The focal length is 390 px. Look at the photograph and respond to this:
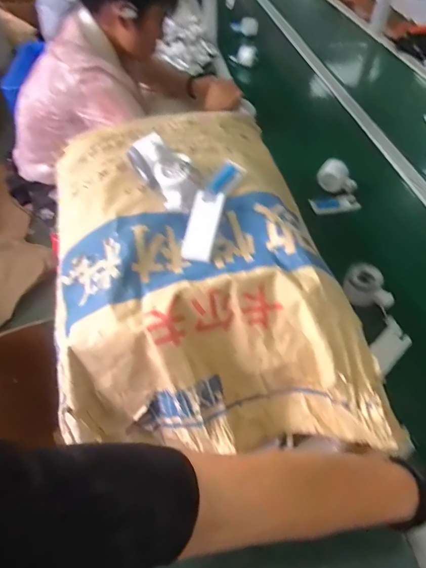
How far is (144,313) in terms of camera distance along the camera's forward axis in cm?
45.6

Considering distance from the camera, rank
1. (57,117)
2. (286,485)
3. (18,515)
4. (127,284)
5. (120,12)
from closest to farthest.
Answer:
(18,515)
(286,485)
(127,284)
(120,12)
(57,117)

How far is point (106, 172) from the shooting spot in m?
0.63

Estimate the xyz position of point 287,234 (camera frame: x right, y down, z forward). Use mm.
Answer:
(100, -66, 521)

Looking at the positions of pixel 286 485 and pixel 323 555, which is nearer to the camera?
pixel 286 485

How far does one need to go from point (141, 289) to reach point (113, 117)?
24.71 inches

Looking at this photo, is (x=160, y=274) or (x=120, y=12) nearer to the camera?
(x=160, y=274)

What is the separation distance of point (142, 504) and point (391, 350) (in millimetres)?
509

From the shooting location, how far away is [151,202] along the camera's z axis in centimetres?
58.0

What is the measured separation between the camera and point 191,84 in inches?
46.51

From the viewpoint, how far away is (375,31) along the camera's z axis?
70.66 inches

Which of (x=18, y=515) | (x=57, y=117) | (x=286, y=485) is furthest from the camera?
(x=57, y=117)

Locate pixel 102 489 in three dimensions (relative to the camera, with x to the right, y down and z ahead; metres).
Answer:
(-0.071, 0.132, 0.249)

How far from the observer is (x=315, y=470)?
12.26 inches

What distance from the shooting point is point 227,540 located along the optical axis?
11.52 inches

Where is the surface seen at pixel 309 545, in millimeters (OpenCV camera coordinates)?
(113, 306, 454)

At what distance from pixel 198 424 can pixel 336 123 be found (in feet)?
6.41

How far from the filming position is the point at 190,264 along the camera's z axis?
527 mm

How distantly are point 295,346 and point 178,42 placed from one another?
163.9cm

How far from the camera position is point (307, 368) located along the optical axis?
46.4 centimetres

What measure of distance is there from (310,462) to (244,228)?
32.8cm

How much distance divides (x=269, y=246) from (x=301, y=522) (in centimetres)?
33.0
